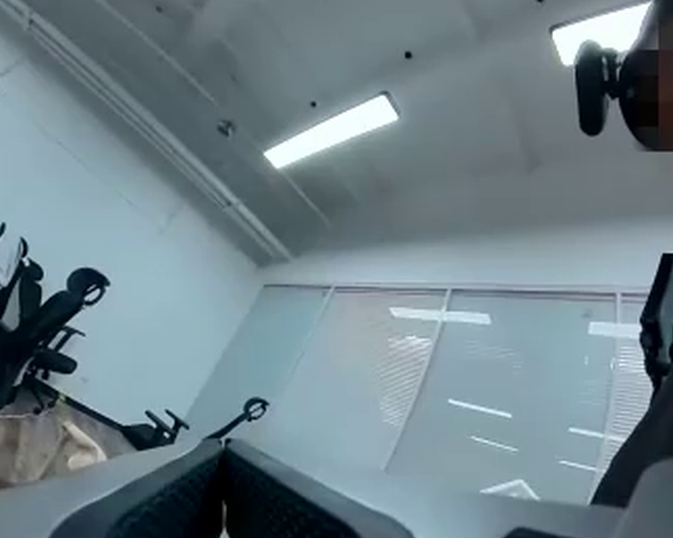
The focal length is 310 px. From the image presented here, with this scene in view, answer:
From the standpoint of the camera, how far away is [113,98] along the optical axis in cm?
230.6

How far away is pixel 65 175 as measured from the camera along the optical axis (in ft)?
7.476

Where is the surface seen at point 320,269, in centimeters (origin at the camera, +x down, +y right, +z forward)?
(0.0, -16.2, 342.4)

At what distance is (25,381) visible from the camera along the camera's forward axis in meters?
1.709

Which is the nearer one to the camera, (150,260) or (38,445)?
(38,445)

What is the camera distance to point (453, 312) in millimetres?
2286

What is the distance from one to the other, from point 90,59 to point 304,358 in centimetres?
352.4

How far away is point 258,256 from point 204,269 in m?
0.846

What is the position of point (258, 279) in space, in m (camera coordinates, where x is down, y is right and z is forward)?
(0.135, -0.999, 4.014)

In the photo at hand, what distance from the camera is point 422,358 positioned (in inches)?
85.82

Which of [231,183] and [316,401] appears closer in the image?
[316,401]

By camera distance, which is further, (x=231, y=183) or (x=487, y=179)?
(x=231, y=183)

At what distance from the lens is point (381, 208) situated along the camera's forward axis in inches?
138.88

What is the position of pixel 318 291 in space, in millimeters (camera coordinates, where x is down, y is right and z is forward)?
(231, -172, 3213)

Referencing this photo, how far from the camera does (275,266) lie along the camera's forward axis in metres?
3.953

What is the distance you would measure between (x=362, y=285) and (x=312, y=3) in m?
2.514

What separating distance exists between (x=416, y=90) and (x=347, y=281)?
5.986ft

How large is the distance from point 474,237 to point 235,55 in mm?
2888

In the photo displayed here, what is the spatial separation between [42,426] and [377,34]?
163.15 inches

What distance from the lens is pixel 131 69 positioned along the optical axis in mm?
2664

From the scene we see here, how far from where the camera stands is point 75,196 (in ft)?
7.731
